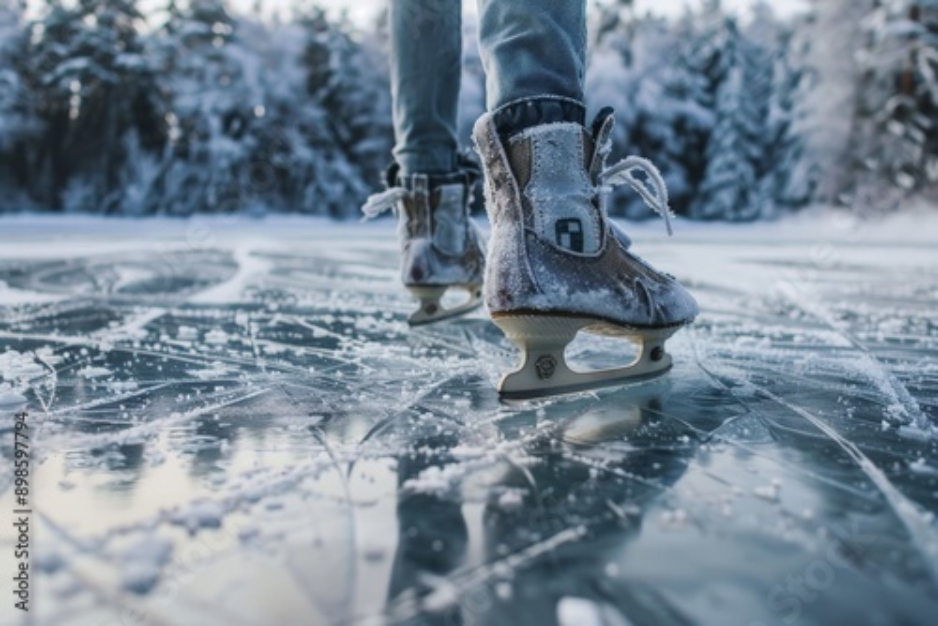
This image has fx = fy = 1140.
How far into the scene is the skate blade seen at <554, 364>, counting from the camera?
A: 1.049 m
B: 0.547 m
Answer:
A
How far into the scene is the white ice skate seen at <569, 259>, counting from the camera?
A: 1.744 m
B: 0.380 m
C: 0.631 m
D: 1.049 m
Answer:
D
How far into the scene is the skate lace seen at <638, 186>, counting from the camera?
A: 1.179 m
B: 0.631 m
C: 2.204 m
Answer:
A
